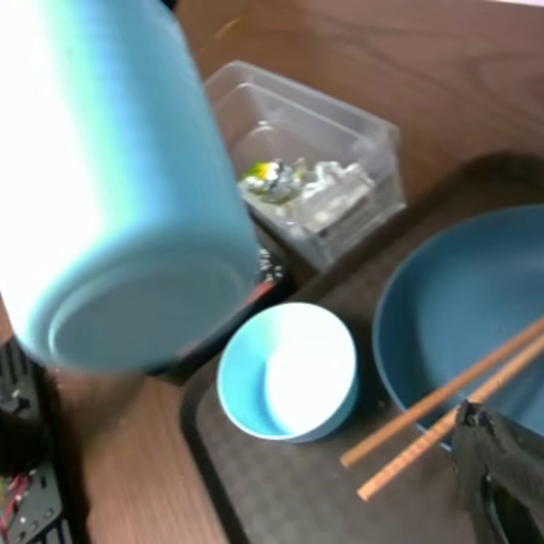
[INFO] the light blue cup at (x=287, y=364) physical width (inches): 4.6
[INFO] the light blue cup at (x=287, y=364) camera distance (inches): 17.8
